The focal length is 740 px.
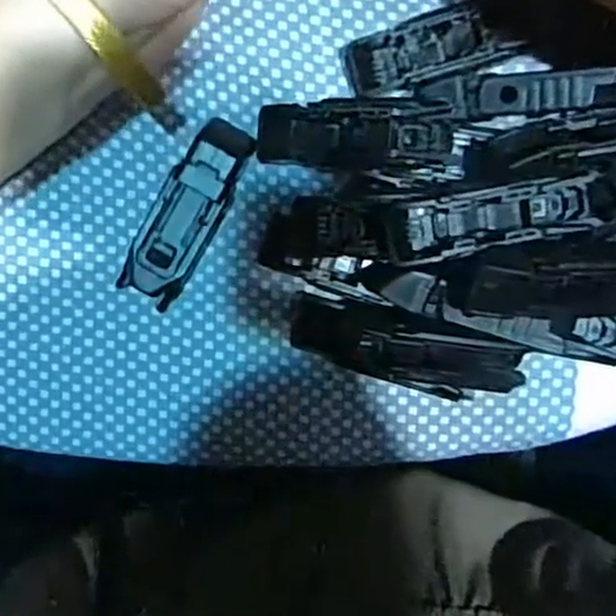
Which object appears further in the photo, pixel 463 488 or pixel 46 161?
pixel 463 488

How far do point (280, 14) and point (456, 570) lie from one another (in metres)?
0.222

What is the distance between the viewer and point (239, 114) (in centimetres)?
26.0

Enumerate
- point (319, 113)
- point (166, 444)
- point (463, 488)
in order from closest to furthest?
point (319, 113) < point (166, 444) < point (463, 488)

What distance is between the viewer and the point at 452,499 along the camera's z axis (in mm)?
322

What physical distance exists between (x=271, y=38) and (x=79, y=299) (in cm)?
11.3

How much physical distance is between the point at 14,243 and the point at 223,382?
89 mm

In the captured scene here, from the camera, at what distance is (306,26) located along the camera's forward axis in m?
0.258

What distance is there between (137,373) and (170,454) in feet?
0.105

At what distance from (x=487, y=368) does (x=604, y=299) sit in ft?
0.143

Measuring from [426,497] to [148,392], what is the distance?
0.433 ft

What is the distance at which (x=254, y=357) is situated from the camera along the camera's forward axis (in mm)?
266

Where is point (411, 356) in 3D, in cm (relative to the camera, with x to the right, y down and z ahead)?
(3.4, 1.6, 24.9)

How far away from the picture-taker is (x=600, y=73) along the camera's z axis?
0.749 ft

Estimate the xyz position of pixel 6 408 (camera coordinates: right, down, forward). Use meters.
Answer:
(-0.110, 0.036, 0.266)

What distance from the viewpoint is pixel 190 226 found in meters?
0.250

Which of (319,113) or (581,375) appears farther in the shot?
(581,375)

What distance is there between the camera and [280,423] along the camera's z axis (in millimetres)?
269

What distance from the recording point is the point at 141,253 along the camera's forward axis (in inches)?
9.88

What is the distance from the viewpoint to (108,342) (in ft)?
0.868

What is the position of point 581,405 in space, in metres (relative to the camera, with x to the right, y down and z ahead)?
(0.099, 0.036, 0.273)

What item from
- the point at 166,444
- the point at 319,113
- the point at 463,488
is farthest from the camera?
the point at 463,488
